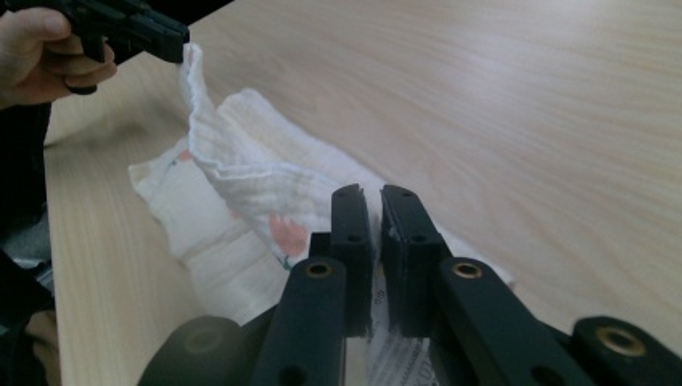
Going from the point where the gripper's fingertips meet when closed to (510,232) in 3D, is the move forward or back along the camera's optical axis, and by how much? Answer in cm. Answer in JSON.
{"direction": "forward", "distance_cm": 7.1}

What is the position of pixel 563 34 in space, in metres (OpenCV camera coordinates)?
(0.181, -0.128, 0.280)

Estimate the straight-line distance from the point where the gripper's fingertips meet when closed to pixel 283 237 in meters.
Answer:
0.05

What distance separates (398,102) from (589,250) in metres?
0.17

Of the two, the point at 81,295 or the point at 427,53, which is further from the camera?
the point at 427,53

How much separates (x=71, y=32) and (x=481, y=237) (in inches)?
12.47

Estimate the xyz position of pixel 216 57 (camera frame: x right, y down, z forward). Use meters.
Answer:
(-0.158, -0.172, 0.443)

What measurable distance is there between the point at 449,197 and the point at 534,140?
68 mm

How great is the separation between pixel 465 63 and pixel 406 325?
26.9 cm

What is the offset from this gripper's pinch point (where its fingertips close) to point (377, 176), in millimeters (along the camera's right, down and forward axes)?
(16, -18, 122)

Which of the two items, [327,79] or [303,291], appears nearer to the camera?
[303,291]

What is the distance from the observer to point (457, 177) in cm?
21.6

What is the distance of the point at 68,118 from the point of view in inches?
17.90

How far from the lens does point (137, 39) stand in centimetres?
25.8

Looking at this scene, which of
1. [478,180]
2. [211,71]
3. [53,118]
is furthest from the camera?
[53,118]

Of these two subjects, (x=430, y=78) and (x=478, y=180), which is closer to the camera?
(x=478, y=180)

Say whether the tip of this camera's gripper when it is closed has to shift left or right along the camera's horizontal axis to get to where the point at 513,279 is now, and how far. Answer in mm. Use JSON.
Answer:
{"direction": "right", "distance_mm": 75}

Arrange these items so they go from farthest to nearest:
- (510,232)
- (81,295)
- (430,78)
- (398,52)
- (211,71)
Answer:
(211,71)
(398,52)
(430,78)
(81,295)
(510,232)

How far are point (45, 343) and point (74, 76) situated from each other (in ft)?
0.80

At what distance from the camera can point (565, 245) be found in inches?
6.73

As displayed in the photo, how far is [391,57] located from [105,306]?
0.993 feet

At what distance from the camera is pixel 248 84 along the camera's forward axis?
1.210 feet

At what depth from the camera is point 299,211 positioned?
0.15 meters

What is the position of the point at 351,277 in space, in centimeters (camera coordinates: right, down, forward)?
(0.2, 1.9, 7.7)

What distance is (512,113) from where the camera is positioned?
0.24 metres

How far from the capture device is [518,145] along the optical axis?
21.9cm

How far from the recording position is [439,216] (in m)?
0.20
